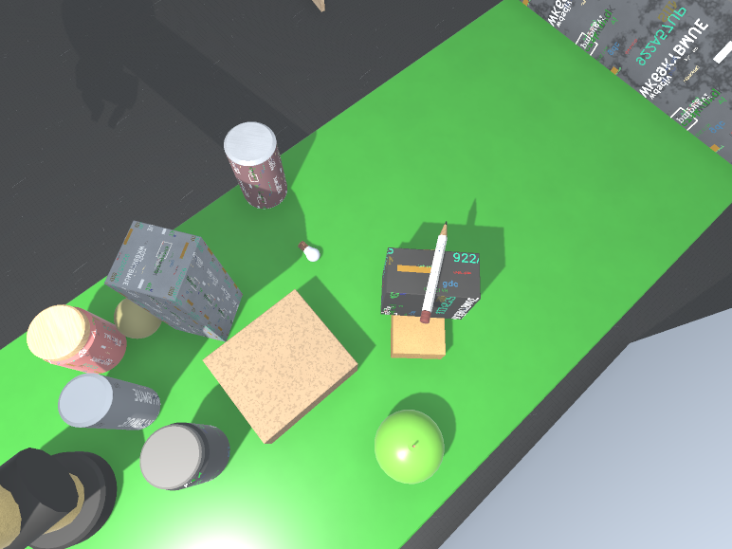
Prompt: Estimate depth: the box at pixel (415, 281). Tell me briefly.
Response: 516 millimeters, roughly.

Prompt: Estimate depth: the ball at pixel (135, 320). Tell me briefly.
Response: 568 millimeters, roughly.

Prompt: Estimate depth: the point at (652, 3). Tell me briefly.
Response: 680 millimeters, roughly.

